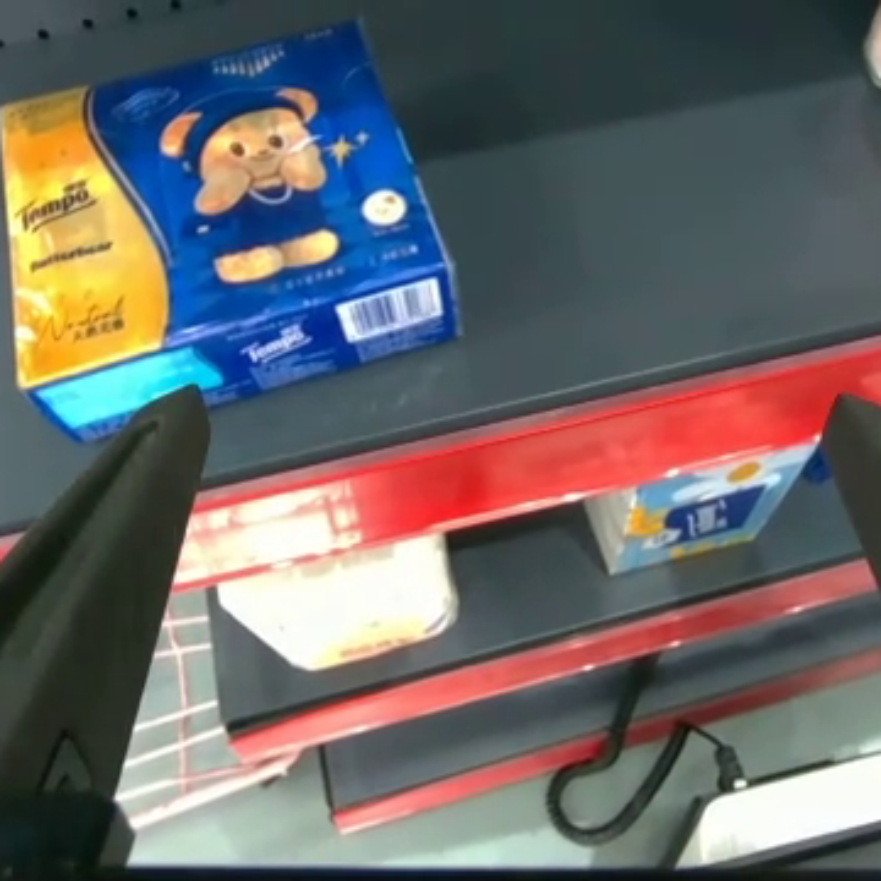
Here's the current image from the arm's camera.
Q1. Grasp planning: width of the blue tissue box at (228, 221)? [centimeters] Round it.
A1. Approximately 16 cm.

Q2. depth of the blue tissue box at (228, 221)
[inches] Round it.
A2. About 12 in from the camera.

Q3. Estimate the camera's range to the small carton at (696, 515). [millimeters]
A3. About 623 mm.

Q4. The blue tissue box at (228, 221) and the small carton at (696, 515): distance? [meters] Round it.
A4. It's about 0.45 m.

